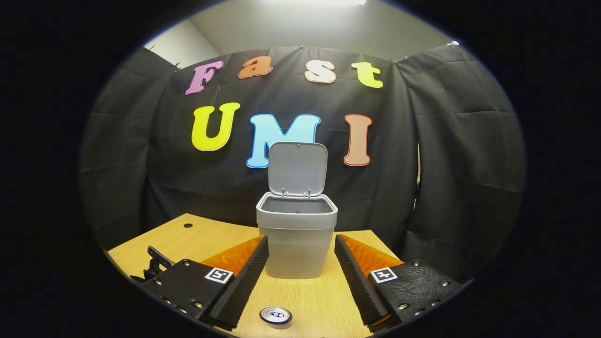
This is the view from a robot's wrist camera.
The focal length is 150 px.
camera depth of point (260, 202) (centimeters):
37
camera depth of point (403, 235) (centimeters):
68
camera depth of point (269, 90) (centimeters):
68
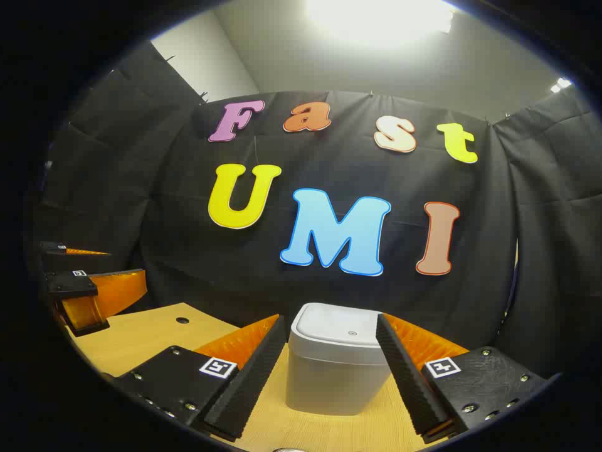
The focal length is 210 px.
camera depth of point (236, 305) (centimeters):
70
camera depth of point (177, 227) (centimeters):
79
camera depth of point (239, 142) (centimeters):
84
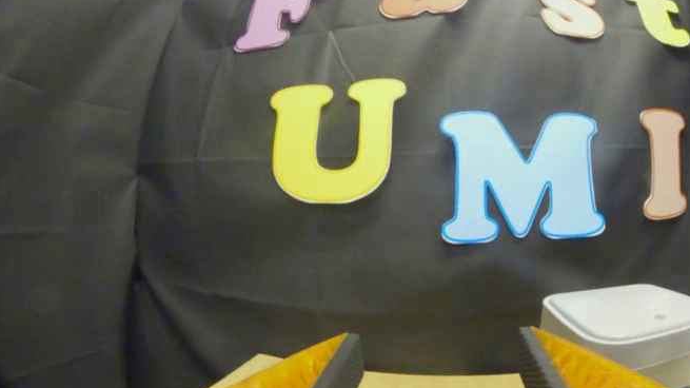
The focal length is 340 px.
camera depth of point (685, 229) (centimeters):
54
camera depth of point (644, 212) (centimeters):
57
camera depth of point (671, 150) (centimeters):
54
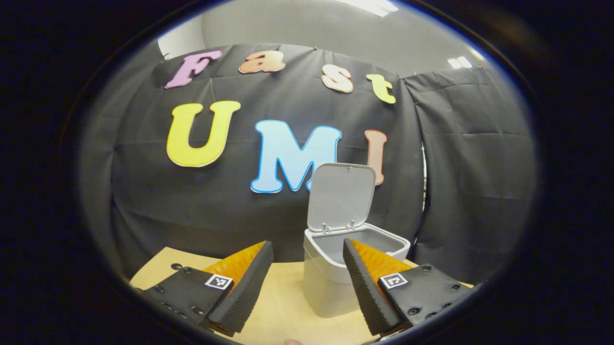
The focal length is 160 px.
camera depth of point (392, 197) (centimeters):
75
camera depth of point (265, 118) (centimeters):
59
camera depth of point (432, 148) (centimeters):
71
